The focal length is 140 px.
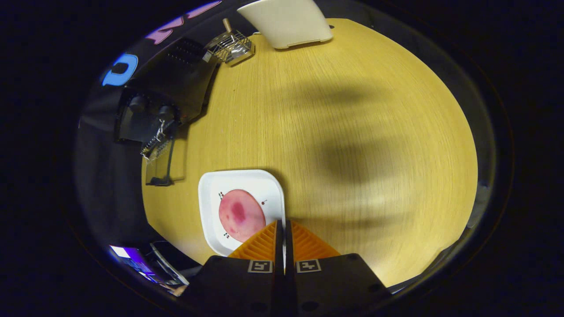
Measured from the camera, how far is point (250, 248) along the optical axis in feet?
0.29

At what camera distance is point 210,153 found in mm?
215

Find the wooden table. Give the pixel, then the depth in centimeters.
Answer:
(352, 132), 13.3 centimeters

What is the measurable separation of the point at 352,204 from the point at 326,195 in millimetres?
28

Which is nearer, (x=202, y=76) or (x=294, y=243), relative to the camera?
(x=294, y=243)

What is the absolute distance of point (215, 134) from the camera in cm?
21.6

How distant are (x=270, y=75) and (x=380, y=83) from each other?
0.528ft

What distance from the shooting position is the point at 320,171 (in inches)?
5.66

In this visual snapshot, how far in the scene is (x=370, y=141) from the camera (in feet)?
0.41

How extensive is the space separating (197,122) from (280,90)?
195 millimetres

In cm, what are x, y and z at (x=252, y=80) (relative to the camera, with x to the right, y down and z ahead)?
(-5.6, -16.2, 19.9)

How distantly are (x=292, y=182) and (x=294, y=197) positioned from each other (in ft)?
0.07

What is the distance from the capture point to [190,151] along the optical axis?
247 mm

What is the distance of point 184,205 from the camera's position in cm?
24.7

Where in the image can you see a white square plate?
[212, 198]

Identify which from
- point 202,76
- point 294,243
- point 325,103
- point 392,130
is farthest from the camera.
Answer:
point 202,76

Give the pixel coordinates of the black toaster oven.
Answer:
(176, 83)

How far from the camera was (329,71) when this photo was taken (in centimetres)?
14.8

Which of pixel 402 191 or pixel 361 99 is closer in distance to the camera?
pixel 402 191

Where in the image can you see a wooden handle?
[227,25]

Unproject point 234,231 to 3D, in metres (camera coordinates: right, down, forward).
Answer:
(-0.071, 0.107, 0.170)
